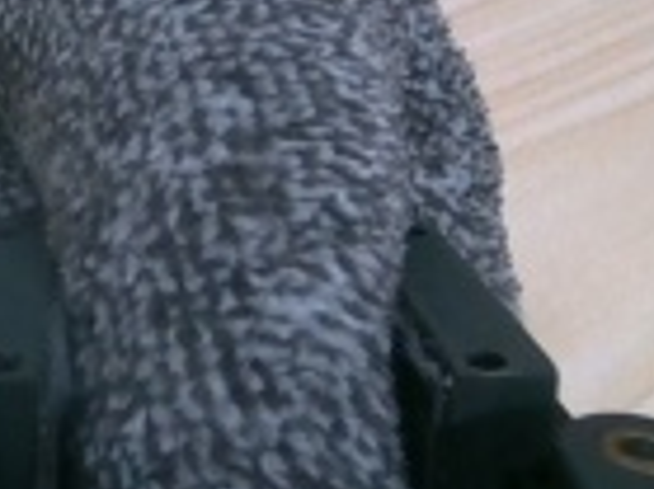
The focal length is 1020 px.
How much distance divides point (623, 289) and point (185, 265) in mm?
102

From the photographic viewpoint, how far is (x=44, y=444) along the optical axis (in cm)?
7.2

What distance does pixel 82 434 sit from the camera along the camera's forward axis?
0.074m

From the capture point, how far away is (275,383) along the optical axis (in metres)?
0.072

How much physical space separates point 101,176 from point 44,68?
1.4 cm

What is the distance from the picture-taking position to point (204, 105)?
8.2cm

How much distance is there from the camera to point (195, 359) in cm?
7.3

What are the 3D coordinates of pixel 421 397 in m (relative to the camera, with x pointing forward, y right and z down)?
(0.078, 0.006, 0.011)

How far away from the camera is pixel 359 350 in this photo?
0.076m

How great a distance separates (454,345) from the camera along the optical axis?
7.9 cm

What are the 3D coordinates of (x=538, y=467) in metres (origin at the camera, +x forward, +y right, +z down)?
(0.077, 0.014, 0.016)

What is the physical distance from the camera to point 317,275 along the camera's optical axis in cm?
7.7

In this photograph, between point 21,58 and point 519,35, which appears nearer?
point 21,58

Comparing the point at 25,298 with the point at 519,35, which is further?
the point at 519,35

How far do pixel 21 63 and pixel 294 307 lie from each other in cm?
3.7

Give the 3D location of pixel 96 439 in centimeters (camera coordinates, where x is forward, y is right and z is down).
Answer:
(7.3, -1.7, 1.4)

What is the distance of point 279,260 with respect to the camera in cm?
7.6

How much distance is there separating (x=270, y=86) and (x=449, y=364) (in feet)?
0.085

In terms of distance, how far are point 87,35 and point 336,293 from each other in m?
0.032
